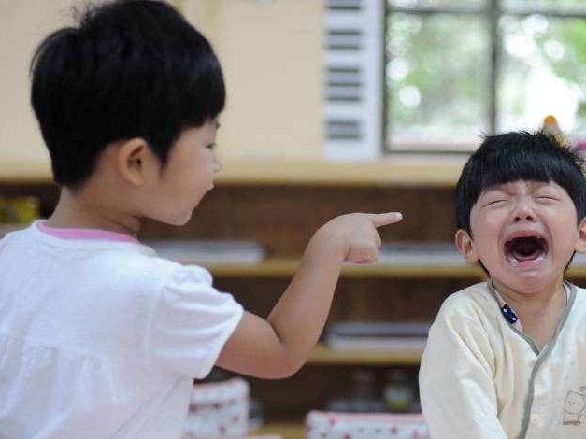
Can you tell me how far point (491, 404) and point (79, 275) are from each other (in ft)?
2.40

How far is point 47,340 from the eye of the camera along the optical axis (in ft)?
6.34

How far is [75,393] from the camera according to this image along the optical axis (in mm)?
1899

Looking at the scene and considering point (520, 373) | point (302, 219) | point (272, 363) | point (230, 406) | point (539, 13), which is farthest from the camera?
point (539, 13)

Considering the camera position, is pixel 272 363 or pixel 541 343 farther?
pixel 541 343

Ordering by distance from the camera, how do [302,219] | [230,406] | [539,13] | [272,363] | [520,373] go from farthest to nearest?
[539,13]
[302,219]
[230,406]
[520,373]
[272,363]

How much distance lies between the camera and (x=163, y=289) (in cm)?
187

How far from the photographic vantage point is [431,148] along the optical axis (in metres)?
7.96

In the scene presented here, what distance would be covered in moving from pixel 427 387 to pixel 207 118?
71 cm

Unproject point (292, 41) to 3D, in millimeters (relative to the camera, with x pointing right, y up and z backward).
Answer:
(-4, 704, -7082)

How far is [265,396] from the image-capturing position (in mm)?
6730

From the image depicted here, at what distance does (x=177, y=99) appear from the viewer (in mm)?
1932

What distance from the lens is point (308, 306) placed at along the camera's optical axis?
2.01 m

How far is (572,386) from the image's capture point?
256 centimetres

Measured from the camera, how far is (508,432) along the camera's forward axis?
2.52 meters

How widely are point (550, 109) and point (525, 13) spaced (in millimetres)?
491

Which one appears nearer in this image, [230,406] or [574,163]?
[574,163]

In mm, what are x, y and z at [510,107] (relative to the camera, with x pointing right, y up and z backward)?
(976, 500, -8030)

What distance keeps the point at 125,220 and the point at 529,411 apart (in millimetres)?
730

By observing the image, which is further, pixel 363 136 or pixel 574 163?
pixel 363 136

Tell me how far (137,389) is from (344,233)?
1.08 feet

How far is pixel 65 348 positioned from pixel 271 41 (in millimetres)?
5236

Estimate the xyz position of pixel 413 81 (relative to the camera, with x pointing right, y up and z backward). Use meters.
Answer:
(0.54, 0.62, -8.07)
